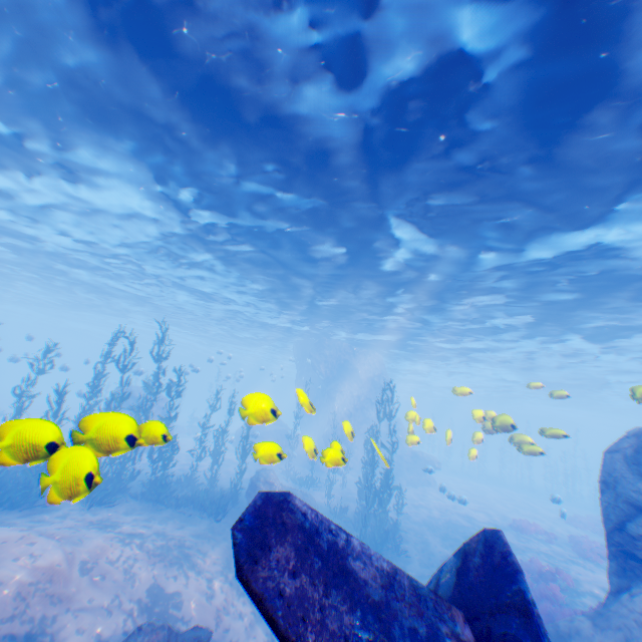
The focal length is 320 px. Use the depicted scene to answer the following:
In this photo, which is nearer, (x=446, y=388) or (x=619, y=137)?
(x=619, y=137)

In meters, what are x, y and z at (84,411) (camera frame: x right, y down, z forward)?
(-11.12, 4.27, 15.11)

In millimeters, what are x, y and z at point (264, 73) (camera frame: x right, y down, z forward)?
(-1352, -5901, 7660)

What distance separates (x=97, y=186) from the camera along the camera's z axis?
13.6 m

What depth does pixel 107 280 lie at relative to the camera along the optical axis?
27.3 metres

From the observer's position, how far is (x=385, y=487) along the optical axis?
1691cm

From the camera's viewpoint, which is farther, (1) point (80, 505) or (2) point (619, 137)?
(1) point (80, 505)

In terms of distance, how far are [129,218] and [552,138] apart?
17.1 m

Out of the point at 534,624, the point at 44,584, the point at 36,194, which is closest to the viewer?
the point at 534,624

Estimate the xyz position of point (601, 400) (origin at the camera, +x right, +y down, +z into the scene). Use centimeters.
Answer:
(3734, 1062, 4275)

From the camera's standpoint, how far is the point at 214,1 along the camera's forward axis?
6414 mm

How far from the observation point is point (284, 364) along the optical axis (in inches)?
2559

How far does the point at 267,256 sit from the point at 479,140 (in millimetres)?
11470

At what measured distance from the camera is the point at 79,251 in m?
21.6

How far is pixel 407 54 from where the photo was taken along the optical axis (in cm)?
674

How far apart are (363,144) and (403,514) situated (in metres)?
21.4

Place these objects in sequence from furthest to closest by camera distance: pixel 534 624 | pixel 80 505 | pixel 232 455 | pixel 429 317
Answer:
pixel 232 455, pixel 429 317, pixel 80 505, pixel 534 624

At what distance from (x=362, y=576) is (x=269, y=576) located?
91cm

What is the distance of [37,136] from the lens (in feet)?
36.8

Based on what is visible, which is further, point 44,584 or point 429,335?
point 429,335

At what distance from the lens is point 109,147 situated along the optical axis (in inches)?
438

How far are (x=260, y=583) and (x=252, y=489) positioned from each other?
15.7 meters

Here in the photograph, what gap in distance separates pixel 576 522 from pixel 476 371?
1624 centimetres
